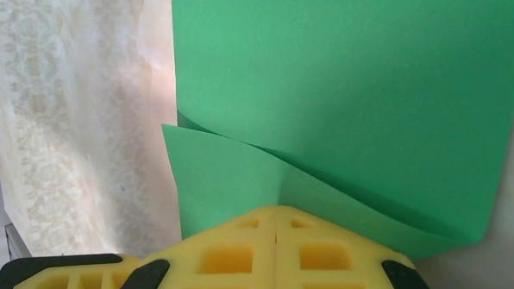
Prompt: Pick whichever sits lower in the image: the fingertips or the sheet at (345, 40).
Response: The fingertips.

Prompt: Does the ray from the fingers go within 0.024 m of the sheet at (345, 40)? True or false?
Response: False.

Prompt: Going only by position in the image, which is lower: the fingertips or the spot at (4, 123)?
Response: The fingertips.

